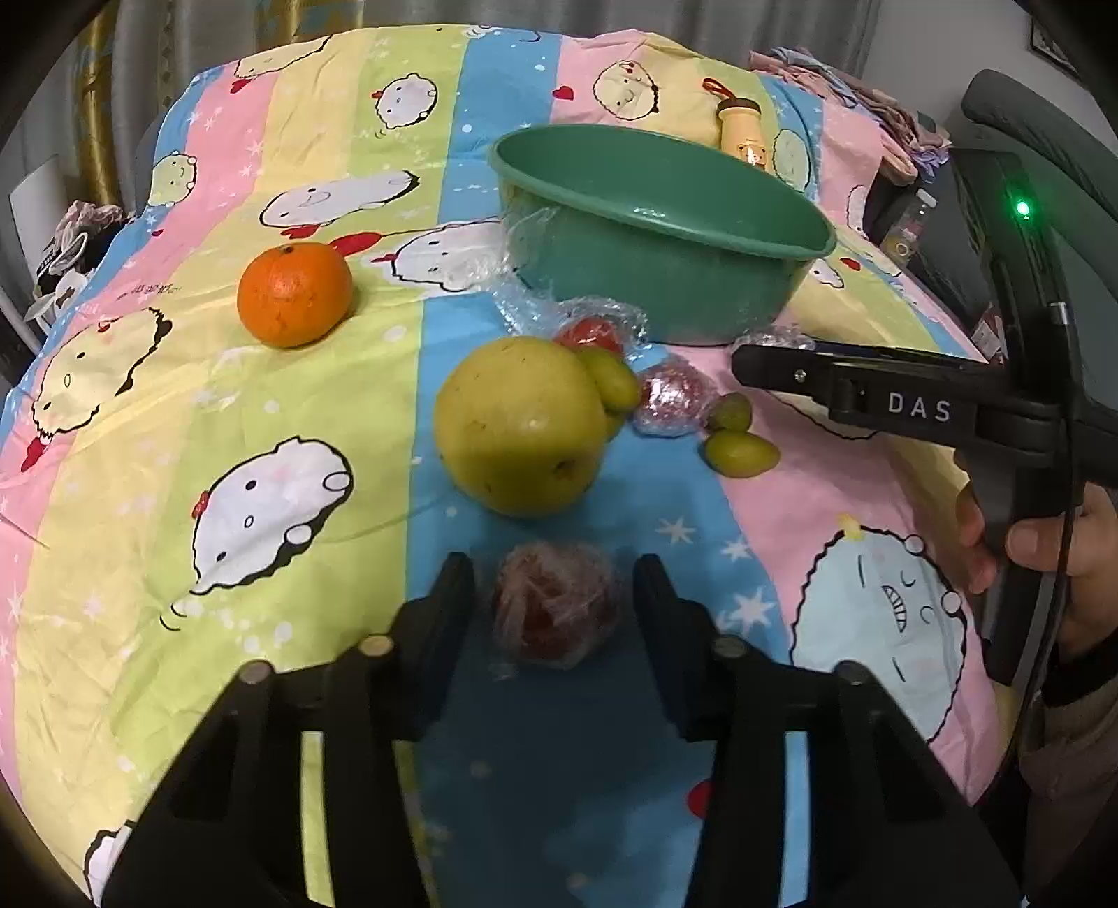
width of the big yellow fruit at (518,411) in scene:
5 cm
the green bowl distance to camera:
14 cm
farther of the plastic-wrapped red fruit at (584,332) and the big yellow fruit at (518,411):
The plastic-wrapped red fruit
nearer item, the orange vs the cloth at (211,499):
The cloth
